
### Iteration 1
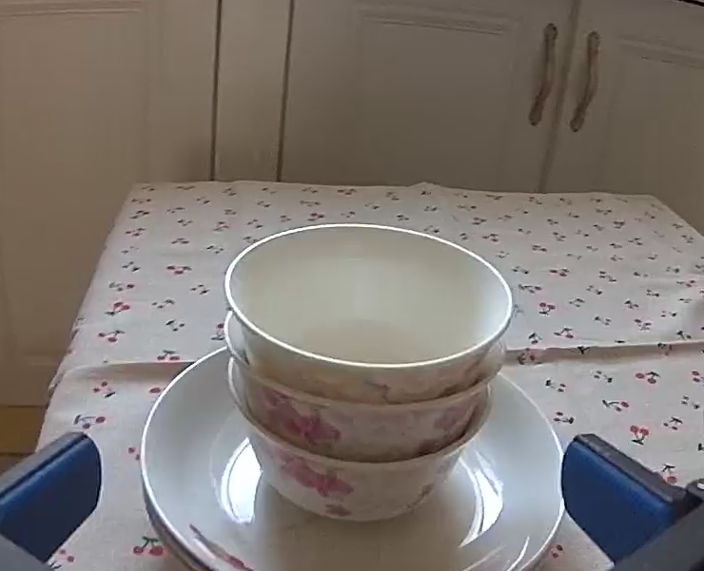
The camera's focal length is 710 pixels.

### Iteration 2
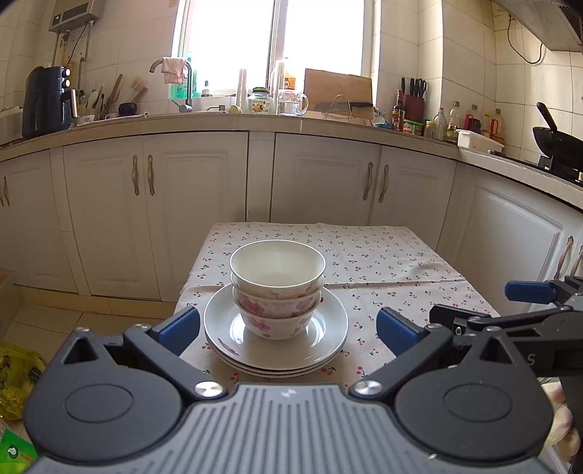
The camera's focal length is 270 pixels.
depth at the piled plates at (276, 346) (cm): 31
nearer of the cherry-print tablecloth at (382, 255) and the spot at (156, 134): cherry-print tablecloth at (382, 255)
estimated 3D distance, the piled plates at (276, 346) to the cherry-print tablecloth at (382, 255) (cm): 38
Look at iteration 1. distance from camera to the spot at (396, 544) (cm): 27
